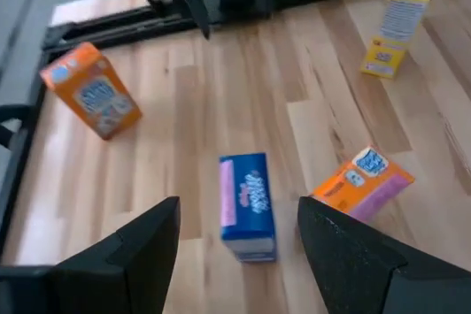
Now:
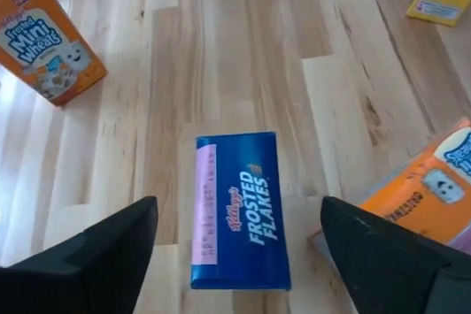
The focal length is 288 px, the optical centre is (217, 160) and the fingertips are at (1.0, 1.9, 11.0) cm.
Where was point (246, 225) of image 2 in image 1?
[250, 203]
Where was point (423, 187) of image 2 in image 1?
[344, 179]
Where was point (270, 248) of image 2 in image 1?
[264, 214]
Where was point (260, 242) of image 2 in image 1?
[258, 212]
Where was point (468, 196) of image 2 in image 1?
[367, 183]
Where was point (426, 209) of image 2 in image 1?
[345, 190]
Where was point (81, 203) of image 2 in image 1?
[127, 211]
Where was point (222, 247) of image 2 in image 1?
[238, 215]
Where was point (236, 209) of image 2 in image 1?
[245, 195]
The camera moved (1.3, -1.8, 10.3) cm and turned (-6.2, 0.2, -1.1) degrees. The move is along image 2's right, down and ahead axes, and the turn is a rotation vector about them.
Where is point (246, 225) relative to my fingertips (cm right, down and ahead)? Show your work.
Same point in image 1: (250, 203)
Lens distortion: small
Without the rotation = (250, 203) rotated by (6.2, -0.2, 1.1) degrees = (248, 172)
Shift in y = 172 - 225 = -53 px
Pixels from centre = 172 - 160 = 12 px
Depth = (focal length × move down - pixels from centre × move ahead) / shift = (288 × (-1.8) - 12 × 10.3) / (-53) = (-518.4 - 123.6) / (-53) = -642 / (-53) = 12.1 cm
Right of the camera = (x - centre x) × depth / focal length = (246 - 217) × 12.1 / 288 = 1.2 cm
Down from the camera = (y - centre y) × depth / focal length = (225 - 160) × 12.1 / 288 = 2.7 cm
From the fingertips = (right, down, depth) - fingertips = (1.2, 2.7, 12.1) - (1.0, 1.9, 11.0) = (0.2, 0.8, 1.1) cm
If I closed now, would that point be between the fingertips? maybe
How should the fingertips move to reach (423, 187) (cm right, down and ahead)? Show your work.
Same point in image 1: (344, 179)
Lens distortion: small
Without the rotation = (344, 179) rotated by (6.2, -0.2, 1.1) degrees = (342, 150)
Shift in x = 342 - 423 = -81 px
Pixels from centre = 342 - 217 = 125 px
Depth = (focal length × move right - pixels from centre × move ahead) / shift = (288 × 1.3 - 125 × 10.3) / (-81) = (374.4 - 1287.5) / (-81) = -913.1 / (-81) = 11.3 cm
Right of the camera = (x - centre x) × depth / focal length = (423 - 217) × 11.3 / 288 = 8.1 cm
Down from the camera = (y - centre y) × depth / focal length = (187 - 160) × 11.3 / 288 = 1.1 cm
From the fingertips = (right, down, depth) - fingertips = (8.1, 1.1, 11.3) - (1.0, 1.9, 11.0) = (7.1, -0.8, 0.3) cm
If I closed now, would that point be between the fingertips? no
